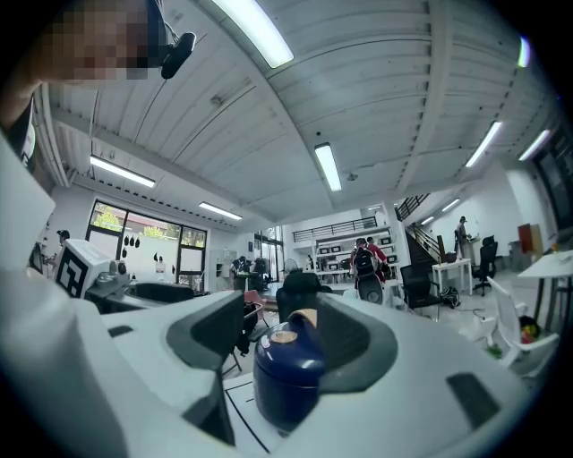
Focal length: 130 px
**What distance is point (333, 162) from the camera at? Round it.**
166 cm

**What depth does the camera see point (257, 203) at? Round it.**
348 cm

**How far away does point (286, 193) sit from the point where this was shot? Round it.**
310 cm

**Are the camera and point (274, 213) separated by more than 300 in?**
no

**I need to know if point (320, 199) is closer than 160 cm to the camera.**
no

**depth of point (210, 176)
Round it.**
231 cm

